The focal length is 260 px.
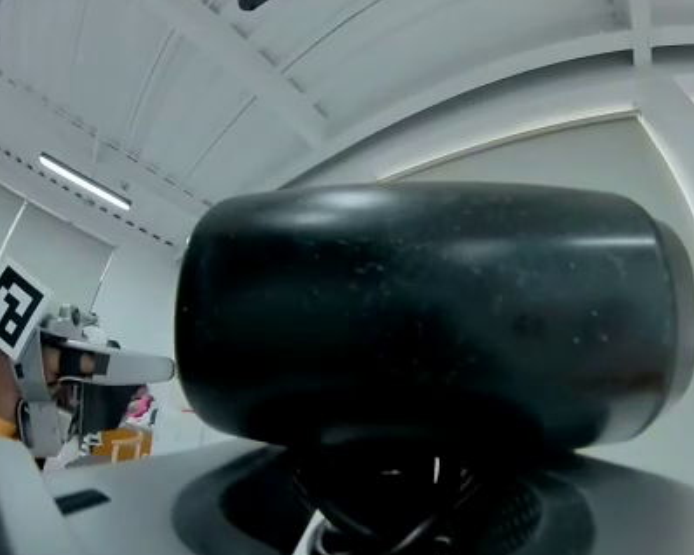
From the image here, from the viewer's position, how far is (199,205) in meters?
2.91

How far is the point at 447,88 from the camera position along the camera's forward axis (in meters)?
1.22

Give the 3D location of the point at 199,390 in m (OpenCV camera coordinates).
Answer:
(-0.044, 0.032, 0.070)

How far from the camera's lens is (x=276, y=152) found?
208.8 cm

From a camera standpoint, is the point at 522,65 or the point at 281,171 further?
the point at 281,171

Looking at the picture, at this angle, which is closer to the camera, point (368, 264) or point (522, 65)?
point (368, 264)

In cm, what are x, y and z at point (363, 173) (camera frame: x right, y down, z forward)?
(10.4, -71.2, 174.1)

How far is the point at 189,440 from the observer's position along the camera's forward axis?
1.61 metres

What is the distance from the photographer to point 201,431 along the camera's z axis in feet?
5.54

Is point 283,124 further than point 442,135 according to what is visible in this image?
Yes

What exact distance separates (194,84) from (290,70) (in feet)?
2.43

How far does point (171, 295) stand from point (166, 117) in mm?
2932

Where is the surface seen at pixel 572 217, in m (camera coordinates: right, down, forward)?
(0.059, -0.017, 0.054)

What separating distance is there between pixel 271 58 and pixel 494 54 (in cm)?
132.7

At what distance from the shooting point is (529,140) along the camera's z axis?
3.800 feet

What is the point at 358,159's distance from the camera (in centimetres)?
177.1

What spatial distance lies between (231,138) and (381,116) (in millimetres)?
1295

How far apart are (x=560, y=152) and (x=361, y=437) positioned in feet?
5.17

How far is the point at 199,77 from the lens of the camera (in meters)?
1.52

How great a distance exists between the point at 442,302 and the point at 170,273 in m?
4.85

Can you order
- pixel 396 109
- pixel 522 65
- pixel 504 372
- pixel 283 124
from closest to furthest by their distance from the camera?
pixel 504 372 → pixel 522 65 → pixel 396 109 → pixel 283 124

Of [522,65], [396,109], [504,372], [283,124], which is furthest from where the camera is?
[283,124]

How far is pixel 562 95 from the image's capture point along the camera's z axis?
3.036ft
